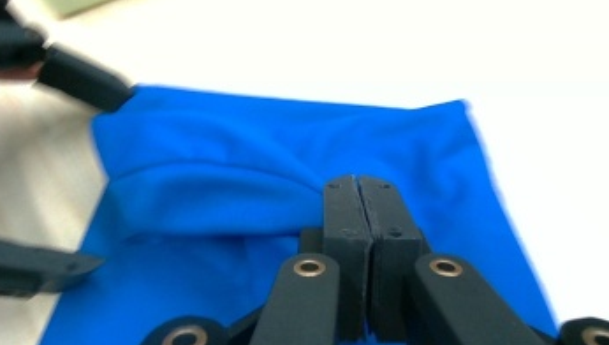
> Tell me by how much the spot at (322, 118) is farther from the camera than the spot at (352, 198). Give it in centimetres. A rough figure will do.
approx. 10 cm
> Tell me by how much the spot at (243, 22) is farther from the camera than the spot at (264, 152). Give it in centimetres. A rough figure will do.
approx. 10 cm
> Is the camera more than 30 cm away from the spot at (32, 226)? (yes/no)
no
